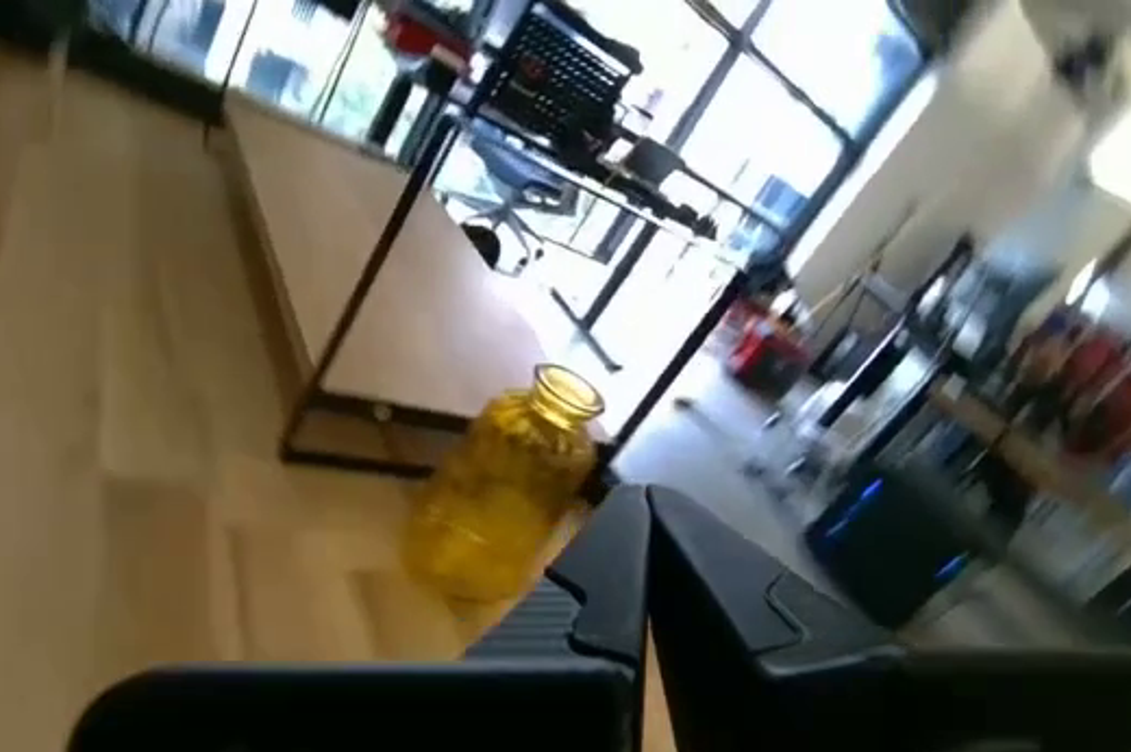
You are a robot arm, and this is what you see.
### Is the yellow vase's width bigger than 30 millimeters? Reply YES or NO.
YES.

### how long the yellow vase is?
Approximately 118 millimeters.

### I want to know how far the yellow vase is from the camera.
Approximately 311 millimeters.

